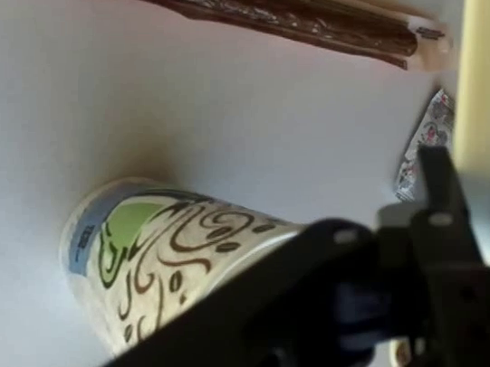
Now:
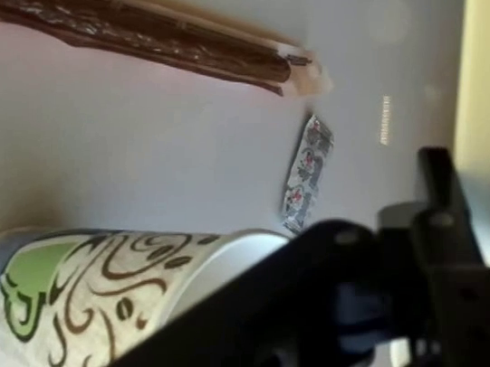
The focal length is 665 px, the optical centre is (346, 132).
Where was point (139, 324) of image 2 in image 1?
[181, 299]
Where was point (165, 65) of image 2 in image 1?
[282, 37]
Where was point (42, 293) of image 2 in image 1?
[125, 248]
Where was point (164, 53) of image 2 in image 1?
[282, 26]
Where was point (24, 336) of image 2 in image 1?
[106, 283]
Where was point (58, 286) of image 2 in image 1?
[137, 245]
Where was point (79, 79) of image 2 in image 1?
[198, 47]
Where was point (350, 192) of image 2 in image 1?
hidden
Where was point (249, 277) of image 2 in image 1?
on the gripper
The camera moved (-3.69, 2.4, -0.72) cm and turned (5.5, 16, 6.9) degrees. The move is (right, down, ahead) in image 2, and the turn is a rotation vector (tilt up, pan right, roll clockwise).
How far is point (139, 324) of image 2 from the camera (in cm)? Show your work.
Match in image 1: (181, 299)
Lens distortion: small
Corrected for the turn = (181, 299) rotated by (-5.5, -16, -6.9) degrees = (-16, 427)
Parallax in x = -16 - 139 = -155 px
Pixels from centre = -16 - 346 = -362 px
Depth = (focal length * move right - pixels from centre * move ahead) / parallax = (665 * (-3.69) - (-362) * (-0.72)) / (-155) = (-2453.85 - 260.64) / (-155) = -2714.49 / (-155) = 17.5 cm
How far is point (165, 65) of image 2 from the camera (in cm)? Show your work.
Match in image 1: (282, 37)
Lens distortion: small
Corrected for the turn = (282, 37) rotated by (-5.5, -16, -6.9) degrees = (78, 118)
Parallax in x = 78 - 165 = -87 px
Pixels from centre = 78 - 346 = -268 px
Depth = (focal length * move right - pixels from centre * move ahead) / parallax = (665 * (-3.69) - (-268) * (-0.72)) / (-87) = (-2453.85 - 192.96) / (-87) = -2646.81 / (-87) = 30.4 cm
